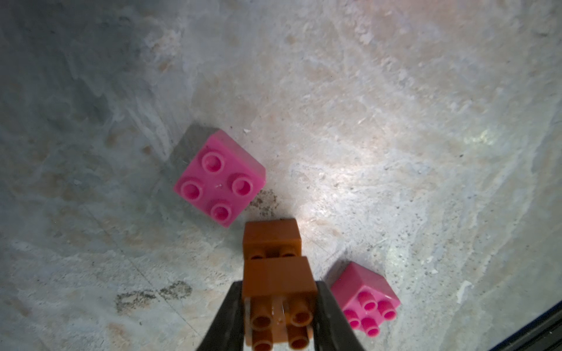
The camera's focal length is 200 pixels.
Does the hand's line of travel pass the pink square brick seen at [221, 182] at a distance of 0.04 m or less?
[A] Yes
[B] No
[B]
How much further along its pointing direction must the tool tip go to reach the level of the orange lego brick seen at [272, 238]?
1.8 cm
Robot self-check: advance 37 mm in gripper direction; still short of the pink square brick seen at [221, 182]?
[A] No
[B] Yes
[A]
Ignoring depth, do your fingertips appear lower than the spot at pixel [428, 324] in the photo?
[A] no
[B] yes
[A]
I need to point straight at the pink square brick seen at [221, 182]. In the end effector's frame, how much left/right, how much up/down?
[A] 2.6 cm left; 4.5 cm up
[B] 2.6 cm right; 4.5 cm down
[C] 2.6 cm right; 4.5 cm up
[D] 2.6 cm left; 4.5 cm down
[A]
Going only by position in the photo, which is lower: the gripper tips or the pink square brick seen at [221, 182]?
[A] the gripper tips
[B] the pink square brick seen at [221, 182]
[A]
